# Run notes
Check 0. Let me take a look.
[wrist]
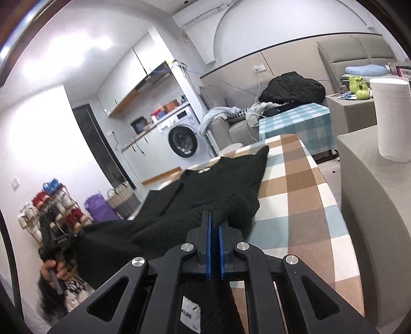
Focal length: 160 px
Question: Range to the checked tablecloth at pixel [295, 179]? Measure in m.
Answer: 0.34 metres

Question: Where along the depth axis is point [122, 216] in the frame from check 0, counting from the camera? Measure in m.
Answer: 1.85 metres

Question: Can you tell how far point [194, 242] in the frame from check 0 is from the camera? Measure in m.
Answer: 0.09 metres

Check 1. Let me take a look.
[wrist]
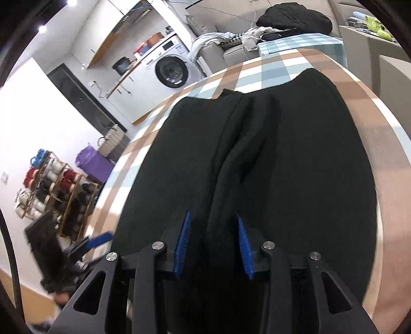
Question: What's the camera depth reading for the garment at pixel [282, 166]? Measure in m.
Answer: 0.16 metres

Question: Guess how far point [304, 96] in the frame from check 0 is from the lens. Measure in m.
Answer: 1.61 metres

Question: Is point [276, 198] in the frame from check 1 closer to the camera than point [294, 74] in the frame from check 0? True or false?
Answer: True

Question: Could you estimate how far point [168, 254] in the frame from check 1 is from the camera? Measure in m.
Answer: 0.07 metres

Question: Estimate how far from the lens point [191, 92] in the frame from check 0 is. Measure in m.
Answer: 2.33 metres

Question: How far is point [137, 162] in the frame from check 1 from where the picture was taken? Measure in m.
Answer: 0.39 metres

